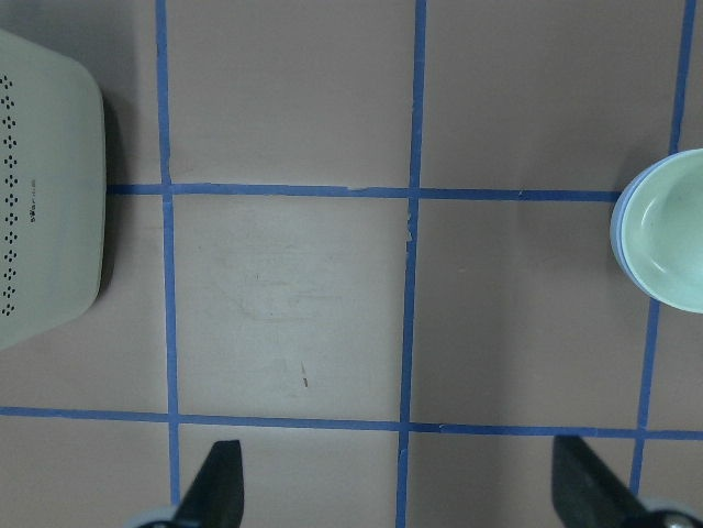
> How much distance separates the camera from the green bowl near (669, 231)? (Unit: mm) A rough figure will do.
480 mm
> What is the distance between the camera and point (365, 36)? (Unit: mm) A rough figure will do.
475 mm
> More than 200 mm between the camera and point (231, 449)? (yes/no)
No
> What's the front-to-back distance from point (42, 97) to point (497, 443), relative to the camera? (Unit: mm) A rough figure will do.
134 mm
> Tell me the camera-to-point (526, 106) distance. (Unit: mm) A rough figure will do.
478 mm
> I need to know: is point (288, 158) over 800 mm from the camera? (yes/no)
No
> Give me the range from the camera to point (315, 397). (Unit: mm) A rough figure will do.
529 mm
